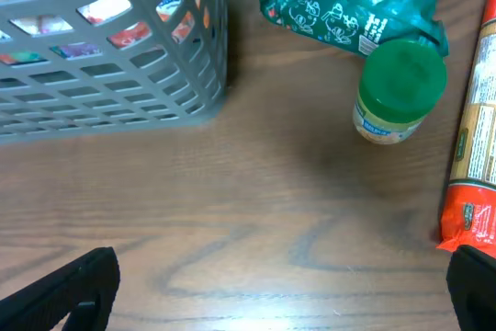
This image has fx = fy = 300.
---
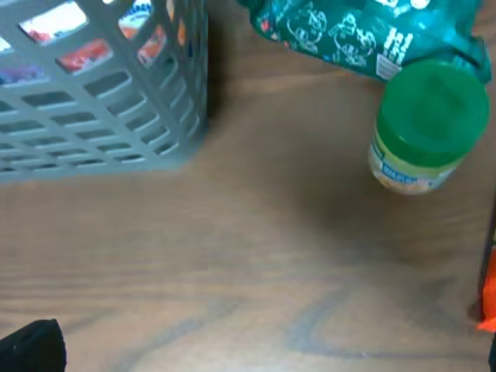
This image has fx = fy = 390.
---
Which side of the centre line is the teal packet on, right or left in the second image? Right
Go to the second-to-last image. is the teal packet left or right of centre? Right
